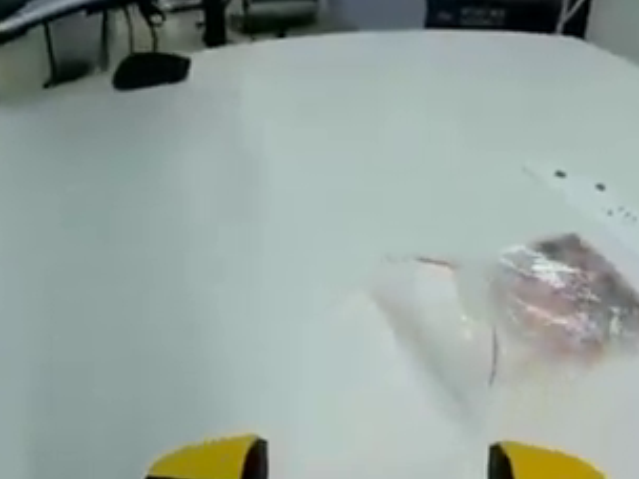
> Find any resealable bag and give the pixel. If something is missing from the image, reply N/A.
(x=518, y=305)
